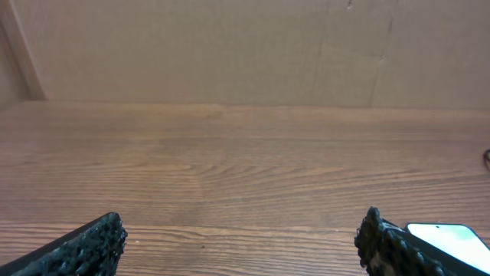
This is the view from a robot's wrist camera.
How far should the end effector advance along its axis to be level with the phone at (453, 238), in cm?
13.1 cm.

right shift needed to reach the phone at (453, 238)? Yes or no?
Yes.

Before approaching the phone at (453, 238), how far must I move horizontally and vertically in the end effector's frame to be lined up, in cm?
23.6 cm to the right / 15.2 cm down.

